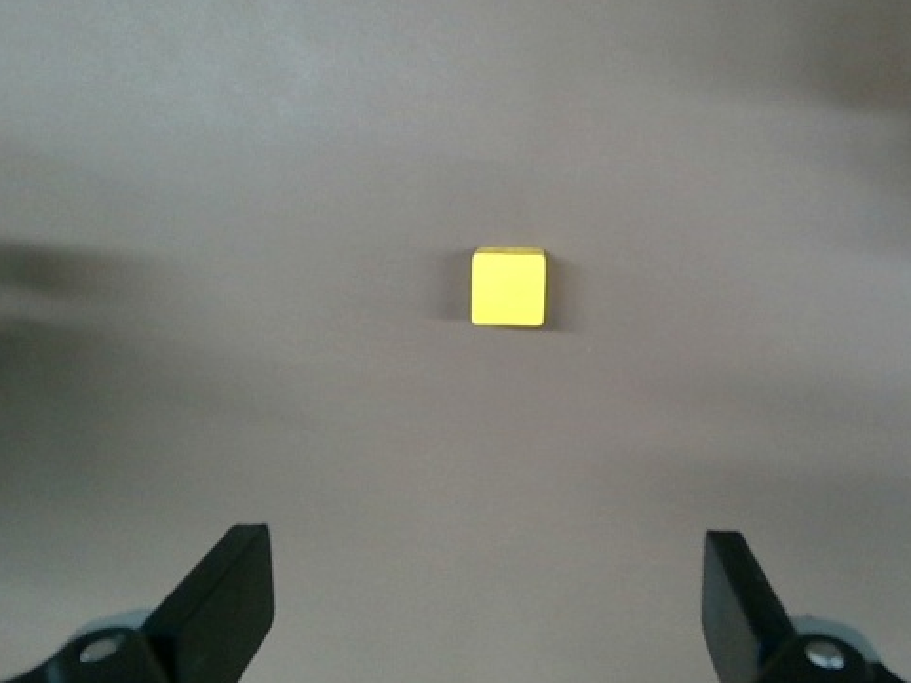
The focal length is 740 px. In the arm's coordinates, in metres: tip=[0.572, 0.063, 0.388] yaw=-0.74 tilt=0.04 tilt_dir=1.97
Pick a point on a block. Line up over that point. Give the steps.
Block: pixel (510, 288)
Where the gripper would land: (541, 319)
Error right in the picture ≈ -0.020 m
Error up in the picture ≈ 0.022 m
Picture right, in the arm's axes = (cos(yaw), sin(yaw)) = (cos(-0.74), sin(-0.74)) = (0.738, -0.674)
Picture up, in the arm's axes = (-sin(yaw), cos(yaw)) = (0.674, 0.738)
Move = error right × picture right + error up × picture up = -0.020 × (0.738, -0.674) + 0.022 × (0.674, 0.738) = (0.000, 0.030) m
Target = tip + move = (0.572, 0.063) + (0.000, 0.030) = (0.572, 0.093) m
Length of the move = √(0.000² + 0.030²) = 0.030 m
Lined up before moving (within 0.02 m)? 0.030 ≥ 0.02, so no
